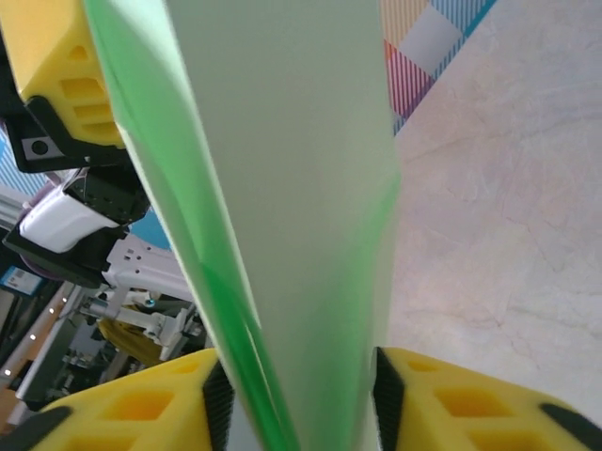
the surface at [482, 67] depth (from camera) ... 542 millimetres.
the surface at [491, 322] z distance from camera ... 346 millimetres.
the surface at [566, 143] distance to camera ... 361 millimetres.
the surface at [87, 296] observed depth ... 889 millimetres.
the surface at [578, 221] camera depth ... 317 millimetres.
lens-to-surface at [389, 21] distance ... 645 millimetres.
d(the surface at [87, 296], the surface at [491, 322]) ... 881 millimetres.
